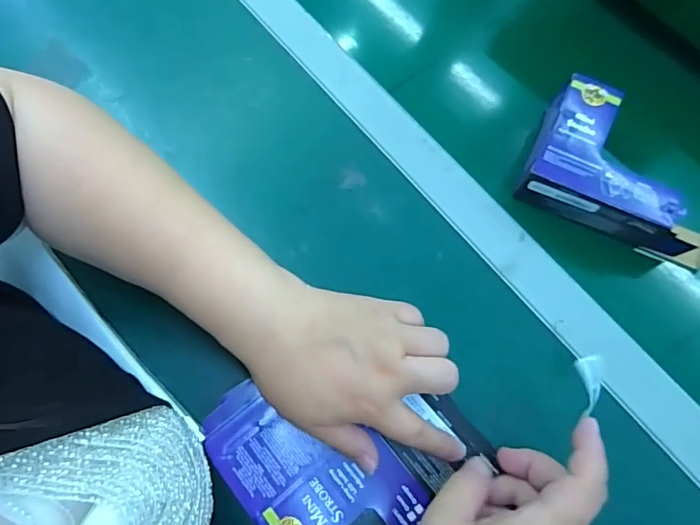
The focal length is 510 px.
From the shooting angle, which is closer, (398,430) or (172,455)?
(172,455)

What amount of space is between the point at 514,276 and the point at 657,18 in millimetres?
281

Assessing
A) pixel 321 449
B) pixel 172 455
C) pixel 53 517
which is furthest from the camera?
pixel 321 449

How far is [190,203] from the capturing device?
0.986ft

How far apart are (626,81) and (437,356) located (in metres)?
0.367

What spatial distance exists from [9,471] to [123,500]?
0.161 ft

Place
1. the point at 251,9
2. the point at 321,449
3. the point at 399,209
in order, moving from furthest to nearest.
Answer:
the point at 251,9 > the point at 399,209 > the point at 321,449

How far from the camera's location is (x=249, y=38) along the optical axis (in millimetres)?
460

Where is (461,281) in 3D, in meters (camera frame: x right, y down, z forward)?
(0.085, 0.015, 0.399)

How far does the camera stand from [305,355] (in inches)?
11.59

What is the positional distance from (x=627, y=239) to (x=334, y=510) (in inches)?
11.72

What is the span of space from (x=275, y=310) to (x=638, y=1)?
44.2 centimetres

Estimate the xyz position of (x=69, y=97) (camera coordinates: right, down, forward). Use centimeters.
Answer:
(-17.4, -10.2, 30.2)

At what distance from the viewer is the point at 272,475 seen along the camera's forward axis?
1.057 ft

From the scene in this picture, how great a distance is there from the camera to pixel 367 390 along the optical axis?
29.8 centimetres

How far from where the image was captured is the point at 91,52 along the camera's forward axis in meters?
0.469

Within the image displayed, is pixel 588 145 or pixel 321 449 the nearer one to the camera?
pixel 321 449

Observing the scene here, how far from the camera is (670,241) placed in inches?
15.46

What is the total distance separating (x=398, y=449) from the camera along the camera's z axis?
0.338 metres

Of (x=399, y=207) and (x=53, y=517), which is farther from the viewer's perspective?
(x=399, y=207)

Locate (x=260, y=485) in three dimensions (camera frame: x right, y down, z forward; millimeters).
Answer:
(-57, 141, 319)

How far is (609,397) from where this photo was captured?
0.375 meters

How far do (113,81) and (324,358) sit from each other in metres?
0.354
